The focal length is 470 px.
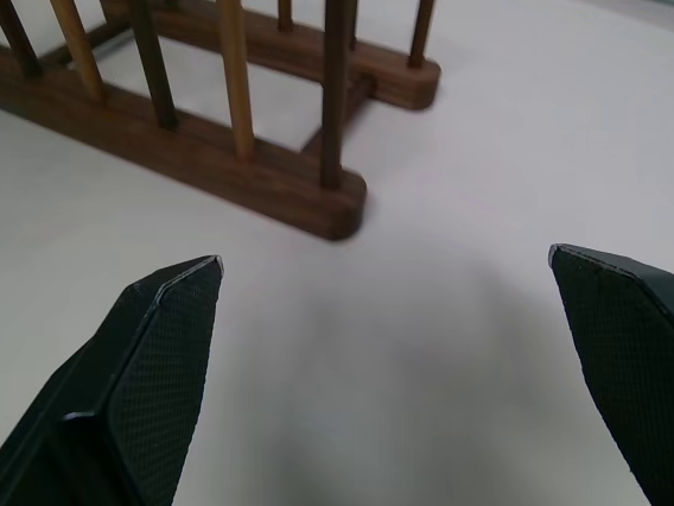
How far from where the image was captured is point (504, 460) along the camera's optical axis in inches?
4.75

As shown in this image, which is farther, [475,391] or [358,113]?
[358,113]

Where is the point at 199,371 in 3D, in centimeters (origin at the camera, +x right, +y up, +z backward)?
(-2.6, -2.2, -8.9)

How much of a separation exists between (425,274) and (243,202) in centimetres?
7.5

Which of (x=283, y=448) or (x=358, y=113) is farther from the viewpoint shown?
(x=358, y=113)

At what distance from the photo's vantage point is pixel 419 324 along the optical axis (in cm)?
15.0

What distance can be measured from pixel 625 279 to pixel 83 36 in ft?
0.672

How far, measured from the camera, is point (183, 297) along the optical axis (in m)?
0.082

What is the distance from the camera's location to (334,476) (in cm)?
12.2

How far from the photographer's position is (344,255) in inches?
6.74

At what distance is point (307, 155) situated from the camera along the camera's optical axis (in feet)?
0.604

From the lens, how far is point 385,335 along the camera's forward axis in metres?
0.148

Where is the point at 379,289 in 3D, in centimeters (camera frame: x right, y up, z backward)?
(1.4, -1.2, -16.1)

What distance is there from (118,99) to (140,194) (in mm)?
47

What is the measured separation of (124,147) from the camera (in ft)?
0.645

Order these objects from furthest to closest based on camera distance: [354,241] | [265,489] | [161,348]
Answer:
[354,241], [265,489], [161,348]

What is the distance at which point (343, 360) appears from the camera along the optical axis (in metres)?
0.142

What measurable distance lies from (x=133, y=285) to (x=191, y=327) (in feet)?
0.044

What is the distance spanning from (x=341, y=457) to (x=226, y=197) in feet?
0.354

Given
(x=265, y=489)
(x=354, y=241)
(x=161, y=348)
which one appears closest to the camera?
(x=161, y=348)

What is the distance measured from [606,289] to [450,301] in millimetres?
75

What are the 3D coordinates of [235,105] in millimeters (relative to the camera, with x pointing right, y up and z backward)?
(-36, 52, -163)

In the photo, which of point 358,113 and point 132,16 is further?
point 358,113
